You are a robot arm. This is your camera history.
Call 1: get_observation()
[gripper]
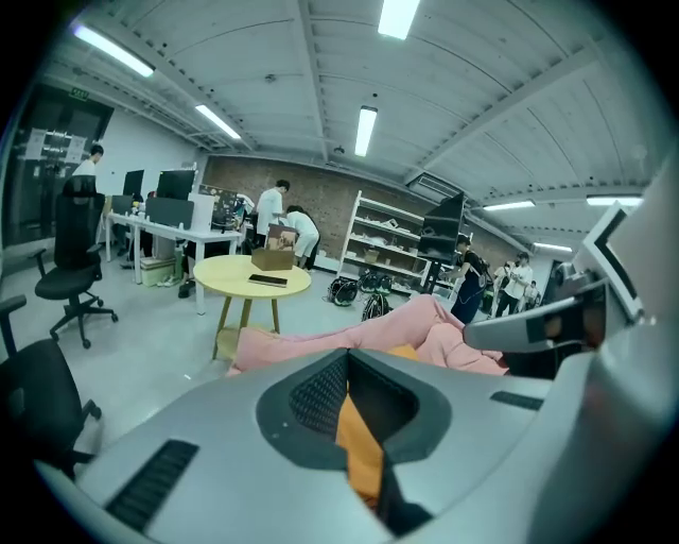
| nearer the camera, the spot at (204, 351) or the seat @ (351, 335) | the seat @ (351, 335) |
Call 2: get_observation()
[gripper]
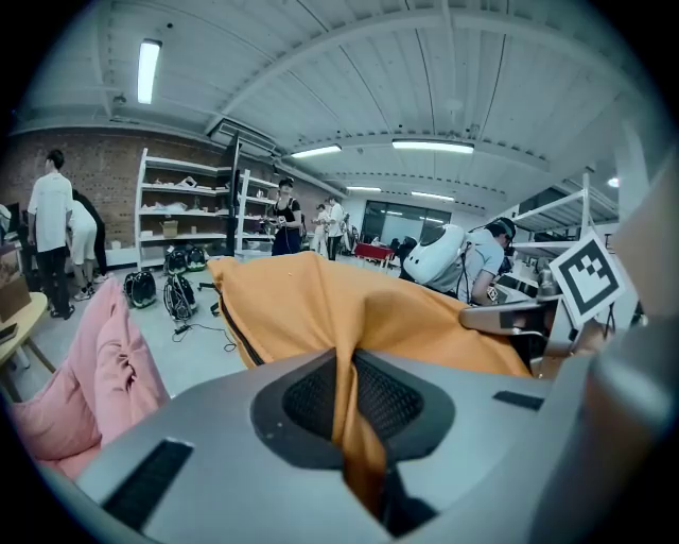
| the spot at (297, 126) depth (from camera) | 2.36 meters |
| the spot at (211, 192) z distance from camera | 2.26 meters |
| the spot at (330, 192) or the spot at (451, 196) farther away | the spot at (330, 192) |
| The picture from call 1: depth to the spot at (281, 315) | 1.68 meters |
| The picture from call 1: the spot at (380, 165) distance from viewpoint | 3.30 meters |
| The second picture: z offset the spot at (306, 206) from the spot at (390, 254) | 1.16 meters |
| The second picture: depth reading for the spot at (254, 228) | 3.44 meters |
